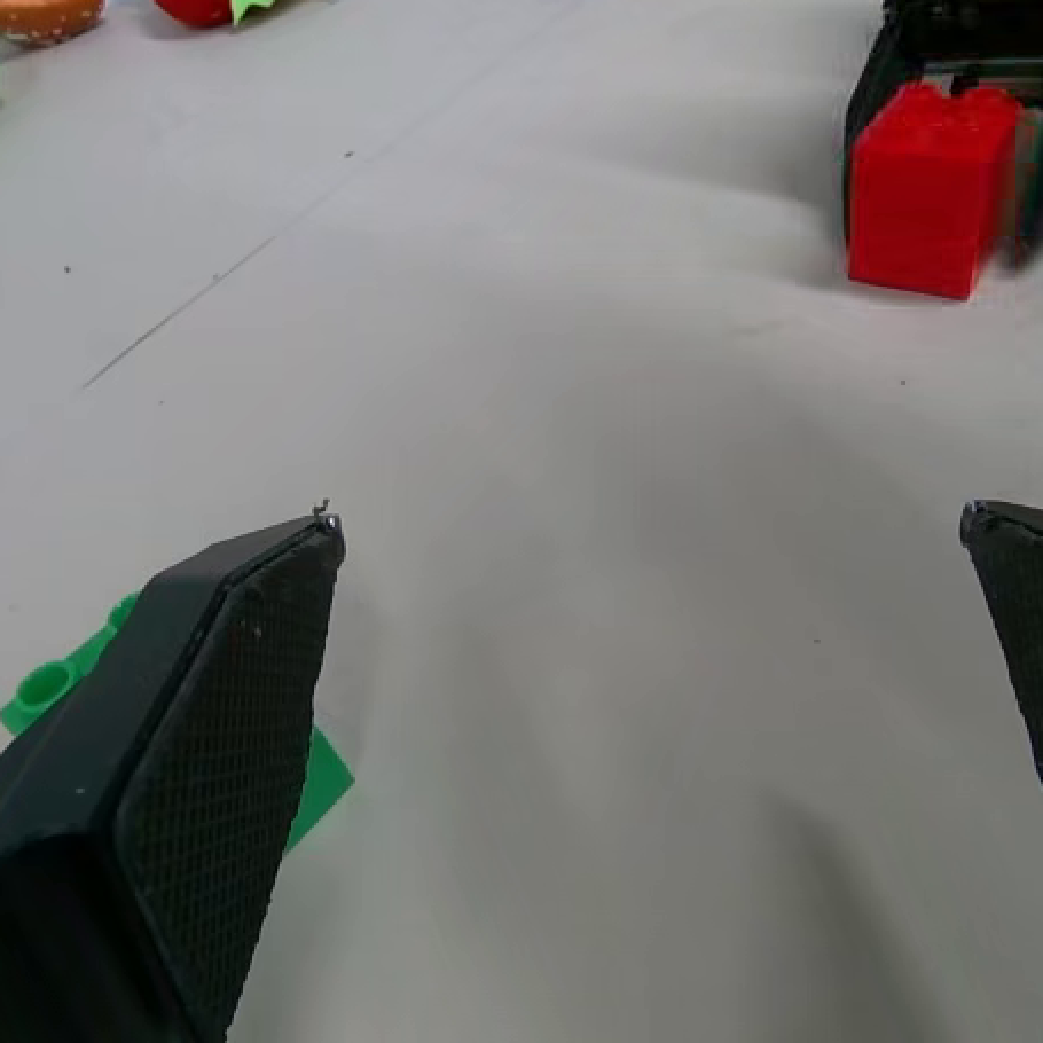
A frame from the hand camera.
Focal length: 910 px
Find the distance between the red block @ column 934, row 159 and the camera.
A: 10 cm
B: 21 cm
B
Determine the physical width of the red block @ column 934, row 159.
A: 8 cm
B: 4 cm
B
